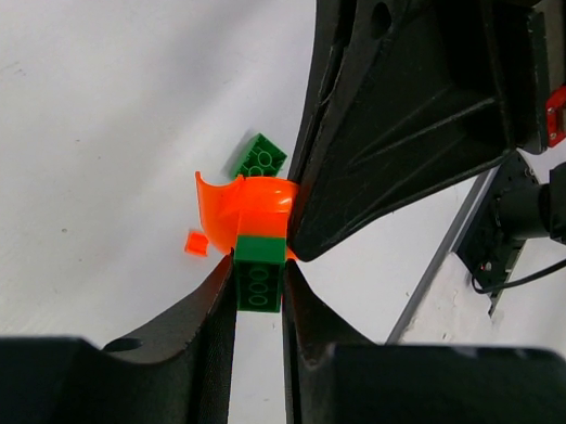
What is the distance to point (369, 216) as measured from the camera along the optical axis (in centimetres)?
14.7

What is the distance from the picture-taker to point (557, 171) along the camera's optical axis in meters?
0.451

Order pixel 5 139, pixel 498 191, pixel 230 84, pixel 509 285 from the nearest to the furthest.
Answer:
pixel 5 139 < pixel 230 84 < pixel 509 285 < pixel 498 191

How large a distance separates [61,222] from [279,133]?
19.7 centimetres

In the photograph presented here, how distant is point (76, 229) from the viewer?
0.290 m

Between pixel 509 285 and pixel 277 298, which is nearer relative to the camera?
pixel 277 298

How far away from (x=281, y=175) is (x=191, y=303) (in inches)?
11.36

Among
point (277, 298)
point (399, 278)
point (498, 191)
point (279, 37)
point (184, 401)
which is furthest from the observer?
point (498, 191)

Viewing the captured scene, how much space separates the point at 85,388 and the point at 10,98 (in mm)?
312

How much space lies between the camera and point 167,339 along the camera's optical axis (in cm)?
7.7

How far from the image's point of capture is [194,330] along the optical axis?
0.082m

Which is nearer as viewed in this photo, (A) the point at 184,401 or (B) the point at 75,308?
(A) the point at 184,401

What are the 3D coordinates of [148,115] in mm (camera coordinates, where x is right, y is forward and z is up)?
(-105, 328, 75)

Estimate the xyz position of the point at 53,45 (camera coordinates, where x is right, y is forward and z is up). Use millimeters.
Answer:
(-164, 299, 120)

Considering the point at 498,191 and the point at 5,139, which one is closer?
the point at 5,139

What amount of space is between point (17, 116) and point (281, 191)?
0.760 feet

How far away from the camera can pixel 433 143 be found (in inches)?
5.59

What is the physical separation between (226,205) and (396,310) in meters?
0.332

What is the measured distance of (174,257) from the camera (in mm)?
323

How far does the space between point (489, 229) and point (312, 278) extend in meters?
0.258

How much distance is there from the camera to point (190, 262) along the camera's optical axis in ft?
1.077

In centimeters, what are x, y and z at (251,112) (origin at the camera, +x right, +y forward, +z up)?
(-2.8, 37.7, 8.9)

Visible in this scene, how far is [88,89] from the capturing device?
0.307 metres
